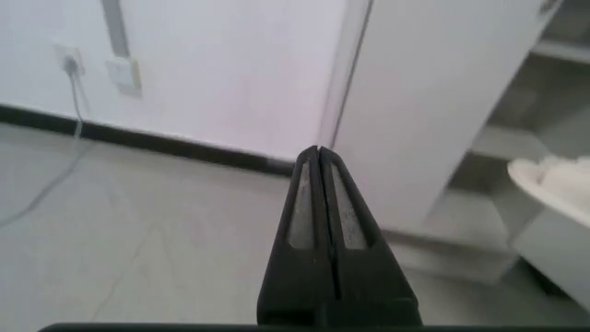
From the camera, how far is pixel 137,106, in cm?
72.5 cm
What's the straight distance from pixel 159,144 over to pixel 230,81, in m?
0.258 m
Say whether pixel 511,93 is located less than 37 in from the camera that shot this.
yes
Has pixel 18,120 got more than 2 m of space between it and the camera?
no
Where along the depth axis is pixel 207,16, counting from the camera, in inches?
23.4 in
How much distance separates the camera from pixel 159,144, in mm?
768 mm
